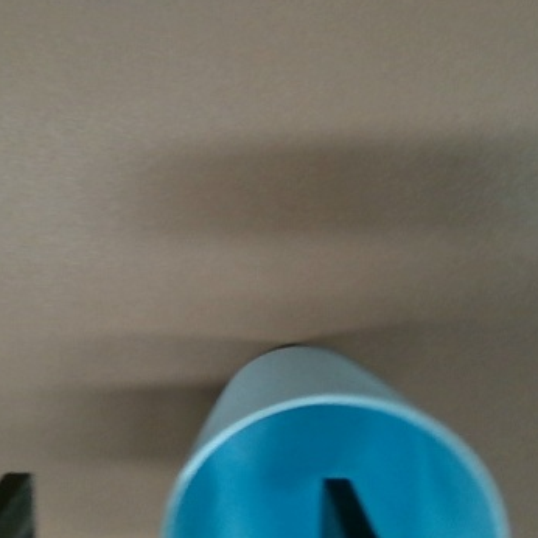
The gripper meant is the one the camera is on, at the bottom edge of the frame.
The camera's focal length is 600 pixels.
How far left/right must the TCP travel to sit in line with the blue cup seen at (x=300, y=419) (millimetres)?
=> Close to 41 mm right.
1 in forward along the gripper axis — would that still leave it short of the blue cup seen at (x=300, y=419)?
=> yes
